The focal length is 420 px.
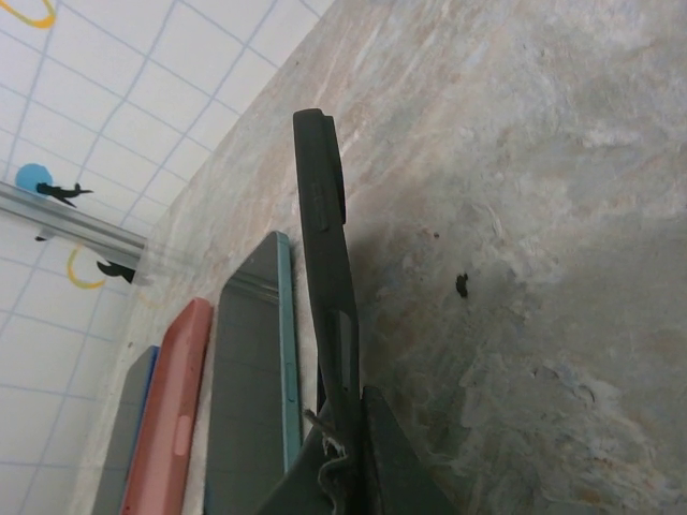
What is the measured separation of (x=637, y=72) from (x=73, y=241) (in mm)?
724

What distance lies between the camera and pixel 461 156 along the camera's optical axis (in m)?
0.157

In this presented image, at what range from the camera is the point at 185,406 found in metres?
0.252

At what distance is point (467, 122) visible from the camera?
16.2 cm

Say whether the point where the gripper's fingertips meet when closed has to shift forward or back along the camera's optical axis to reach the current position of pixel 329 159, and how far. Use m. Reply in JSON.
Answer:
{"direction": "forward", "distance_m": 0.021}

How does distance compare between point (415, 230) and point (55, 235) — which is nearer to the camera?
point (415, 230)

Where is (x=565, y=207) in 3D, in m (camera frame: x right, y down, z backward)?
(0.060, -0.014, -0.116)

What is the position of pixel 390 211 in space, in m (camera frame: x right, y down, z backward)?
(0.018, -0.020, -0.179)

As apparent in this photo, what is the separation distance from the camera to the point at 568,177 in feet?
0.388

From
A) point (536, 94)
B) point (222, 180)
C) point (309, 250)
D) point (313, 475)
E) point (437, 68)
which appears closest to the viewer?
point (313, 475)

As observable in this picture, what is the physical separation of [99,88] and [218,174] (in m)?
0.169

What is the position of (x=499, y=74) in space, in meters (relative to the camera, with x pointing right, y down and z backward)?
(0.057, -0.069, -0.157)

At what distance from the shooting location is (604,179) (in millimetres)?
110

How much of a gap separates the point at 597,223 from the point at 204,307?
254mm

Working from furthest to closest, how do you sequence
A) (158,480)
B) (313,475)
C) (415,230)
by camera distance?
1. (158,480)
2. (415,230)
3. (313,475)

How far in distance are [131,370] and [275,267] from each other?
0.236 m

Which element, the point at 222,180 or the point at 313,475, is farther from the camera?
the point at 222,180

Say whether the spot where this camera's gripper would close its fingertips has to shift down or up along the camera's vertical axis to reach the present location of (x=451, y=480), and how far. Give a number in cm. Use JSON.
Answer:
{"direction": "down", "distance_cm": 2.4}

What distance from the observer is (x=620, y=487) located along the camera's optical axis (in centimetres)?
8.3

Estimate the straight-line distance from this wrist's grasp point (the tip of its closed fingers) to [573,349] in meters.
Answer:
0.054

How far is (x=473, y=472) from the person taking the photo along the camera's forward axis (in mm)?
107

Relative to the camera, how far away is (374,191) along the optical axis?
19.4 cm

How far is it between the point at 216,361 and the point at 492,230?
6.83 inches

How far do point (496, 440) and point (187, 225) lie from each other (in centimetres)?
43.0

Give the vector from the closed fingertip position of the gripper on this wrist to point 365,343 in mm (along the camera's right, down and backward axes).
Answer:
(5, -2, -64)

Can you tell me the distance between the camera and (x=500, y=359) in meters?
0.113
